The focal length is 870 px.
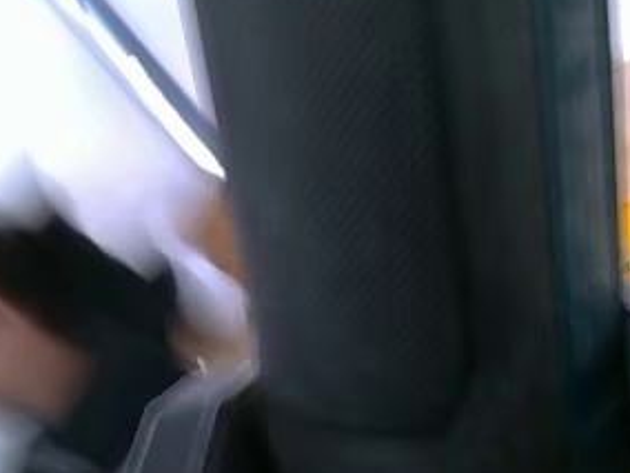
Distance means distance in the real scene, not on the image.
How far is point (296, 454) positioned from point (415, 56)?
37mm

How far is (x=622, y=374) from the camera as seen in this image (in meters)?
0.08

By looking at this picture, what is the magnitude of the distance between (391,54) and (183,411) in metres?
0.04

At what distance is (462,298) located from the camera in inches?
2.65

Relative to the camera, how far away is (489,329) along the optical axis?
0.07 meters

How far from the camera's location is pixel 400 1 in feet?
0.20

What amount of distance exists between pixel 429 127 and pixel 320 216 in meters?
0.01

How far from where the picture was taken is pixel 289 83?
66mm

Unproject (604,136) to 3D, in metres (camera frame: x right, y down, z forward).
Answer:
(0.023, -0.008, 0.068)

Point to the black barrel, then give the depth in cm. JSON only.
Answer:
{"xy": [398, 154], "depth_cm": 6.4}

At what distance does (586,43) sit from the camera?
0.212 ft

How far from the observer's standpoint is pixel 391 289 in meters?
0.07

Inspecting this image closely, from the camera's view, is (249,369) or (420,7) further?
(249,369)

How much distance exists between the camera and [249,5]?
65 millimetres

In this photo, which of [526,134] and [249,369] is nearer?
[526,134]

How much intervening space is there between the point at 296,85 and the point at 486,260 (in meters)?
0.02

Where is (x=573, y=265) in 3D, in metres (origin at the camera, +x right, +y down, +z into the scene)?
(0.021, 0.002, 0.068)
